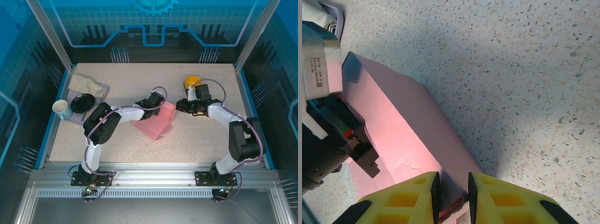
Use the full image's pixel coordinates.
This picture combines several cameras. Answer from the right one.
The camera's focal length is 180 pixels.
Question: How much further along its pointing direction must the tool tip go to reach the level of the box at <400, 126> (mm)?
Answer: 36 mm.

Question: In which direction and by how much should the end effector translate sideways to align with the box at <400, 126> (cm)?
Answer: Left 3.5 cm.

